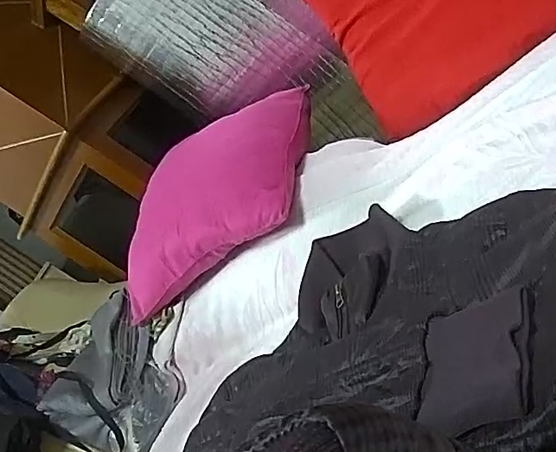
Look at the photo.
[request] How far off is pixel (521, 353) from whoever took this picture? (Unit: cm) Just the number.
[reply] 27.9
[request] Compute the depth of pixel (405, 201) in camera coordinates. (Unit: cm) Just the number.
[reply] 62.8
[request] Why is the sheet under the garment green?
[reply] The sheet under the garment is actually white, not green.
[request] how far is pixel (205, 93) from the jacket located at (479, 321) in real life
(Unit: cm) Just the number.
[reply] 95.0
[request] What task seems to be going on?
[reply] A garment seems to be being laid out or folded on a bed.
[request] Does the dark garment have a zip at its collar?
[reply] Yes, it does.
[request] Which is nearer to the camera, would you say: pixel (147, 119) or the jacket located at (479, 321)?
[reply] jacket located at (479, 321)
